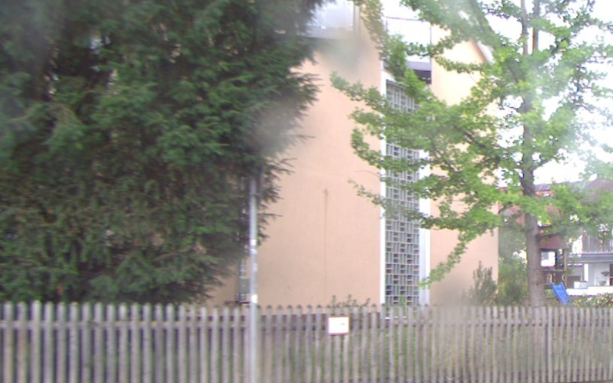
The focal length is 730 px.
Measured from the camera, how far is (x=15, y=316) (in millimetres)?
7405

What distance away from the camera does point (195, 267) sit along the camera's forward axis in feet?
27.5

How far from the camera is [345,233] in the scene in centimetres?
1628

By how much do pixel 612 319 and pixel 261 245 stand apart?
7.39 meters

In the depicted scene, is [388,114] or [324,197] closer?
[388,114]

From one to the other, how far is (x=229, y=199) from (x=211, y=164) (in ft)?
2.23

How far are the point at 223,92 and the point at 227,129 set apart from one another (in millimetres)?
338

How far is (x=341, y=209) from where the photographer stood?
1624 cm

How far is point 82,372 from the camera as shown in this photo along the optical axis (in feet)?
29.0

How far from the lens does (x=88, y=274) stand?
769 cm

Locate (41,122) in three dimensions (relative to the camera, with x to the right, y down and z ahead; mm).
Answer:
(-2322, -562, 7273)

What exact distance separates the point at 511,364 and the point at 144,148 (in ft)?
17.9

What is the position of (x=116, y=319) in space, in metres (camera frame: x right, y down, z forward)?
(-1.82, 1.21, 7.51)

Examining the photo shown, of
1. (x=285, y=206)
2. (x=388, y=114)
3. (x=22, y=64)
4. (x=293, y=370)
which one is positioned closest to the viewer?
(x=22, y=64)

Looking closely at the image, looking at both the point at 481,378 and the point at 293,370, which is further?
the point at 293,370

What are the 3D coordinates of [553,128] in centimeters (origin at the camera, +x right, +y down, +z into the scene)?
(350, -90, 1006)

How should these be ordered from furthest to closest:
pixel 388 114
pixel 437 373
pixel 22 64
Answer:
pixel 388 114 > pixel 437 373 > pixel 22 64

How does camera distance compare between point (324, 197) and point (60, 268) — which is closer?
point (60, 268)

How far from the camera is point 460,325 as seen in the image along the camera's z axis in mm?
8515

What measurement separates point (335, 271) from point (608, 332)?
7.51 m

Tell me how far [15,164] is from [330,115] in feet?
31.0

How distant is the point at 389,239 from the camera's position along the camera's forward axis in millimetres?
17700

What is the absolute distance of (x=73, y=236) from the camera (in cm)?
759
